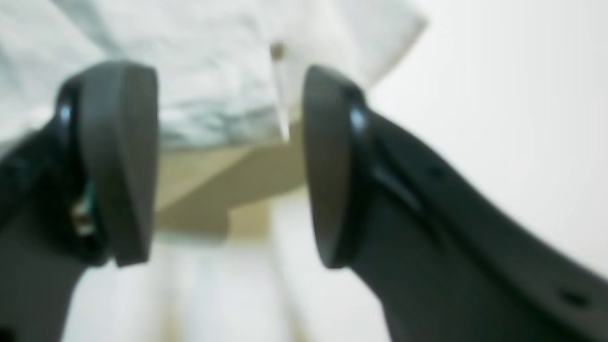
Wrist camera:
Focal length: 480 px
* **the point at 571,207 depth:** 8.9 inches
* **distant one of the point at 273,283, the point at 454,333:** the point at 273,283
* **depth of the point at 575,152:** 9.1 inches
* **real distance the point at 575,152 to the point at 445,81:** 2.5 inches
* **distance from camera to the point at 447,335:** 2.9 inches
